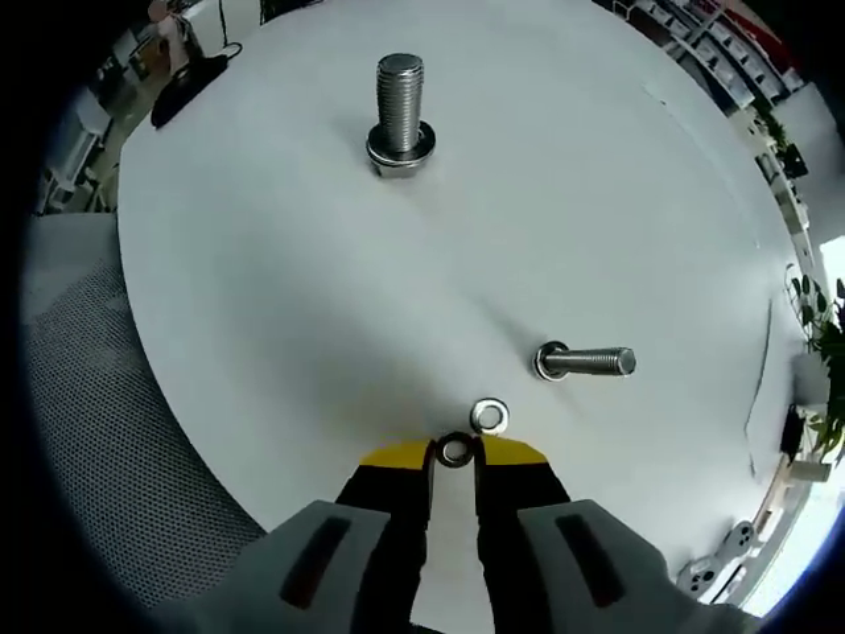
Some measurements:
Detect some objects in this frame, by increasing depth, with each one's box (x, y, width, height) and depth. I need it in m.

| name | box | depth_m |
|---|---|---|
| silver metal bolt | [533, 341, 103, 41] | 0.114 |
| silver metal bolt | [367, 53, 69, 124] | 0.116 |
| metal washer | [366, 120, 70, 48] | 0.120 |
| metal washer | [434, 432, 40, 37] | 0.120 |
| metal washer | [533, 341, 36, 41] | 0.124 |
| metal washer | [470, 398, 40, 38] | 0.124 |

